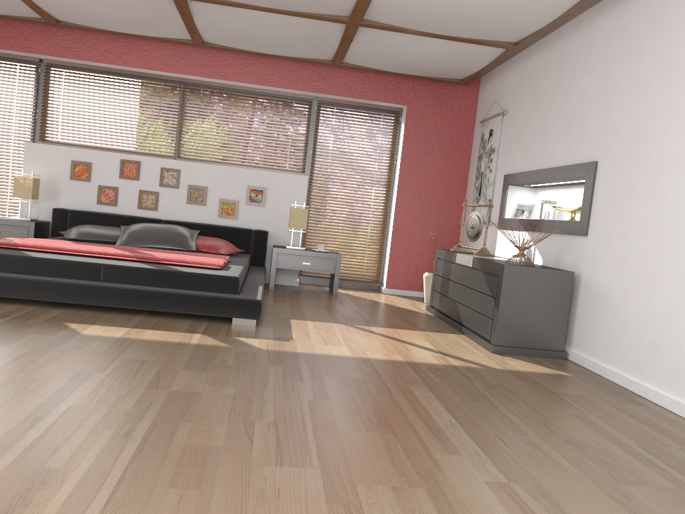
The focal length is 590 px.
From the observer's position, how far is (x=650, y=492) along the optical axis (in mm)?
1986

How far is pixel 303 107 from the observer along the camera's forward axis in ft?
21.7

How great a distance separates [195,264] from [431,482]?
295 cm

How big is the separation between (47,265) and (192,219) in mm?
2406

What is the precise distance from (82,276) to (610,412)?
3.30m

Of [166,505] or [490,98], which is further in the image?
[490,98]

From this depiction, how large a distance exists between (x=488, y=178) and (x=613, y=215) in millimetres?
2302

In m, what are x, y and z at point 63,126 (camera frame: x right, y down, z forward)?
(-2.96, -1.39, 6.31)

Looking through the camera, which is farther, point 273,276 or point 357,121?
point 357,121

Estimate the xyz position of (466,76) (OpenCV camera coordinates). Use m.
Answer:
(1.28, -1.86, 6.12)

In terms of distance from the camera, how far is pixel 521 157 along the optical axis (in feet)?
17.4

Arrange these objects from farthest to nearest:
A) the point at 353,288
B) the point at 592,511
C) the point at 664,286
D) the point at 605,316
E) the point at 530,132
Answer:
the point at 353,288 → the point at 530,132 → the point at 605,316 → the point at 664,286 → the point at 592,511

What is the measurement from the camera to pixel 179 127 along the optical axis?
6.45 meters

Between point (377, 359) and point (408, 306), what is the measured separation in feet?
7.89

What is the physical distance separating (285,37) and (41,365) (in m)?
3.68

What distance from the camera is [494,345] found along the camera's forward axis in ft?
13.2

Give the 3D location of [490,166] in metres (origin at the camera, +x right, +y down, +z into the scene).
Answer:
(1.49, -0.91, 6.00)

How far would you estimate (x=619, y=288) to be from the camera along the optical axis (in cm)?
364

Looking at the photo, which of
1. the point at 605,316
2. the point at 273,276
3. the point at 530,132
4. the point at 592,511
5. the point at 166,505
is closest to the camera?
the point at 166,505

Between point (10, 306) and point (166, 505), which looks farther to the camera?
point (10, 306)

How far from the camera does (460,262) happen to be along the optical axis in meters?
4.92

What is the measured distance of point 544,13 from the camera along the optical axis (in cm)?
409

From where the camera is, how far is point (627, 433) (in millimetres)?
2600
